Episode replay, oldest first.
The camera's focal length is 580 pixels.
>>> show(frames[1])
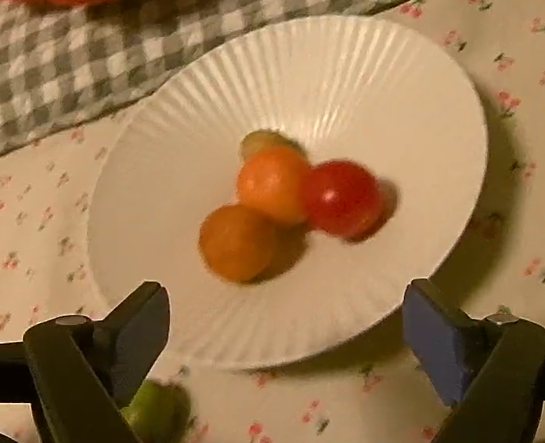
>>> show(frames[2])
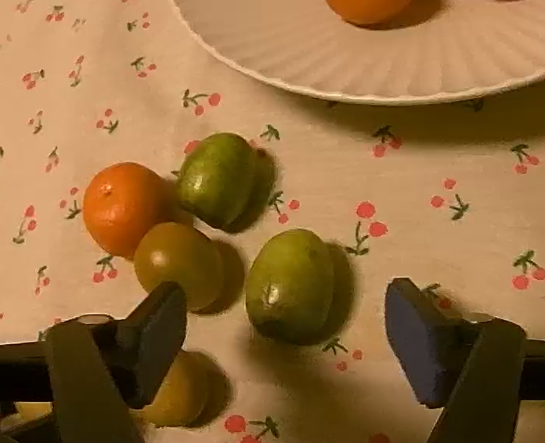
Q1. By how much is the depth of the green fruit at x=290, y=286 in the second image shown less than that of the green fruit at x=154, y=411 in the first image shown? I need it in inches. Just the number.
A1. 3.4

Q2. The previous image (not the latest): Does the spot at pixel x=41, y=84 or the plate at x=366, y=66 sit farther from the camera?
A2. spot at pixel x=41, y=84

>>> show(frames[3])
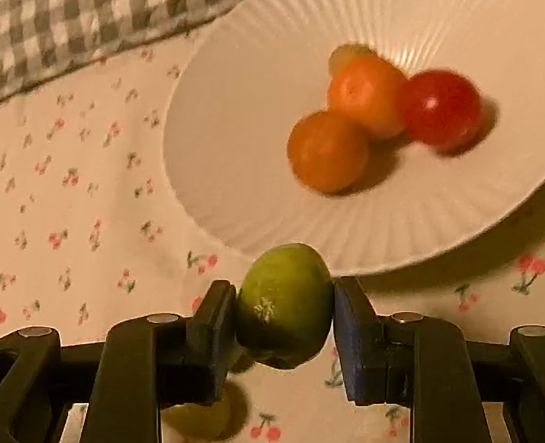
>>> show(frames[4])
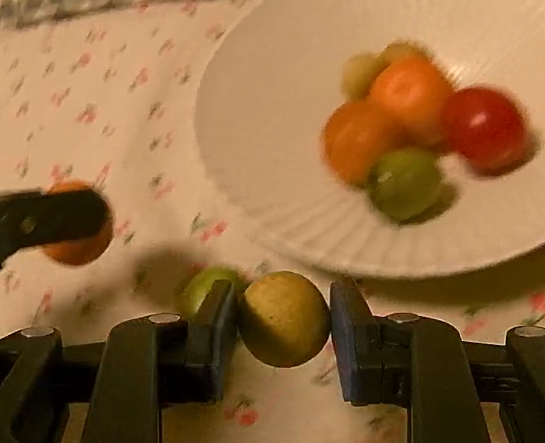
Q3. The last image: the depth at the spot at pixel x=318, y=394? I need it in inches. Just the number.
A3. 8.7

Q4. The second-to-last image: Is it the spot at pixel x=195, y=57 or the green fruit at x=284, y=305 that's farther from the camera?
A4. spot at pixel x=195, y=57

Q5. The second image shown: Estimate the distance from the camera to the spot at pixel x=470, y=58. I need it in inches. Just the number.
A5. 6.9

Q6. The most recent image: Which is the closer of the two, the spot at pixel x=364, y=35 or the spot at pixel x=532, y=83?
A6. spot at pixel x=532, y=83

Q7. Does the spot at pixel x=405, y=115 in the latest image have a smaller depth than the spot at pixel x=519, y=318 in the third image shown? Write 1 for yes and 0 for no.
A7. 0

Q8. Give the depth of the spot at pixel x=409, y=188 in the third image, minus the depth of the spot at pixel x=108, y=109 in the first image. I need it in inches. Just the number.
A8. -6.4

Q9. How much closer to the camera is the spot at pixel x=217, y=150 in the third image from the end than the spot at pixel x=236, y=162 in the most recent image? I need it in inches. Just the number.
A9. 2.3

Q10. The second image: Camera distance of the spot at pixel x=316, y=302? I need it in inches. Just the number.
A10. 6.8

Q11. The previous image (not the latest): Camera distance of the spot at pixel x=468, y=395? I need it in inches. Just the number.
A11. 2.9

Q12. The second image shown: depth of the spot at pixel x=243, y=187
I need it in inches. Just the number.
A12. 7.9

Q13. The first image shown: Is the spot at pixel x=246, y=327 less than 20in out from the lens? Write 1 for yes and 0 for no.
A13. 1

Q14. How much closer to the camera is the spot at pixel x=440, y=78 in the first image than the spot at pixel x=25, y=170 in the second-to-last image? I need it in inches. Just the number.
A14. 5.1

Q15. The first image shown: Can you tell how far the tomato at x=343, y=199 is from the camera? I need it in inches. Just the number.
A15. 10.0

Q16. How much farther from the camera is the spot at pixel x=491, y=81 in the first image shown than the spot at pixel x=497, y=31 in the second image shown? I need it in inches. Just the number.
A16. 4.8

